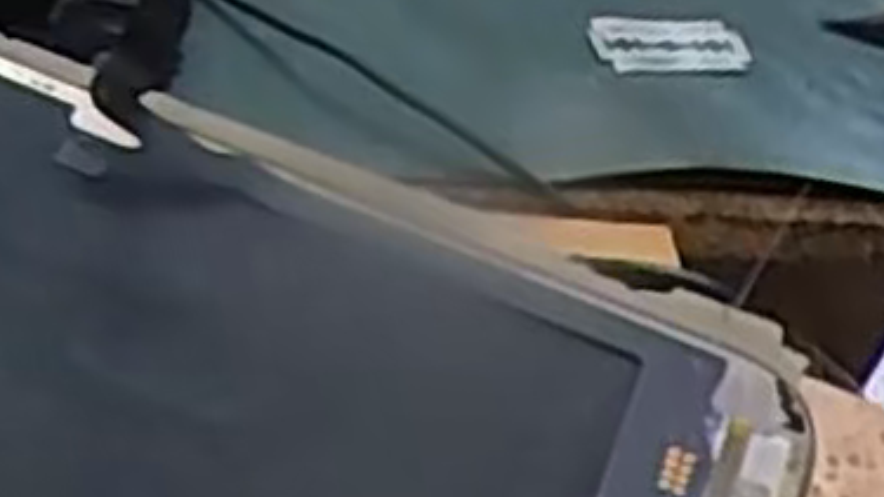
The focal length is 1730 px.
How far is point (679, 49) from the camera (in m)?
0.449
